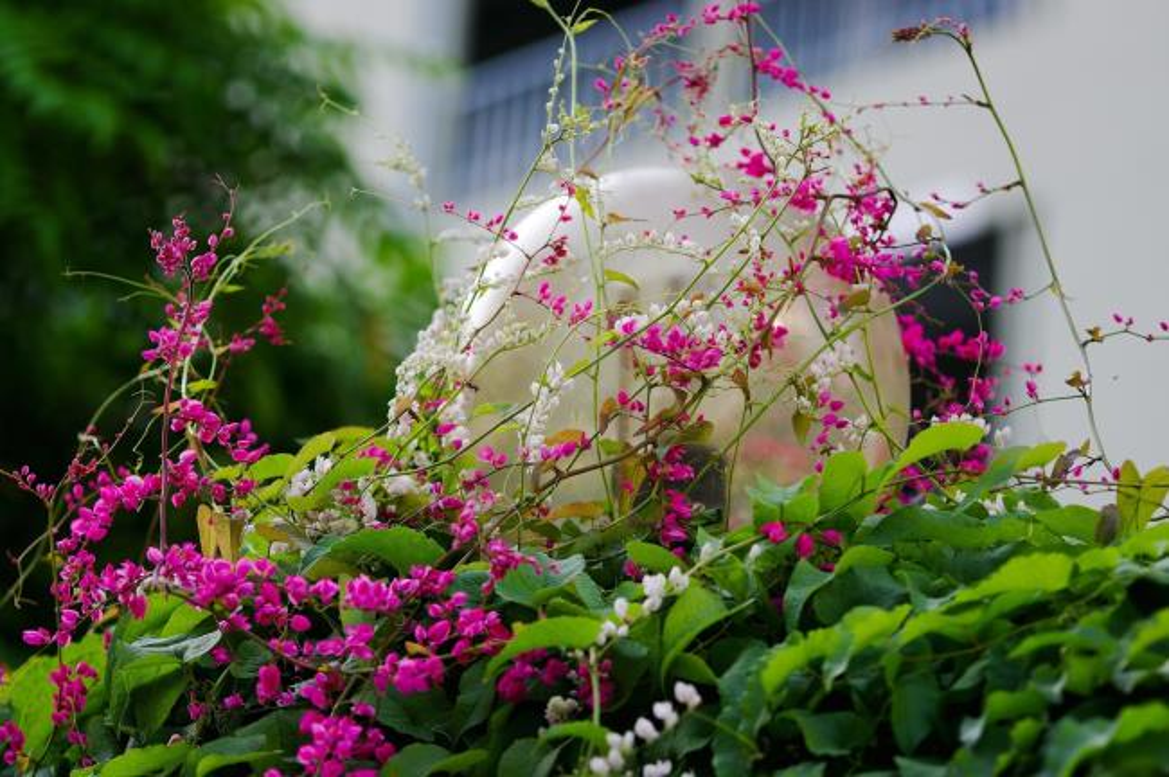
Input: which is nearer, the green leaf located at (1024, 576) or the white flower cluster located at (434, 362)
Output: the green leaf
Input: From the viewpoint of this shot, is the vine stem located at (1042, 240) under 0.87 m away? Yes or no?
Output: no
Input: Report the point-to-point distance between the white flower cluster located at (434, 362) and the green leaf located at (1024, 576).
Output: 0.59 m
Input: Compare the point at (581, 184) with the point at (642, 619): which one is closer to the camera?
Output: the point at (642, 619)
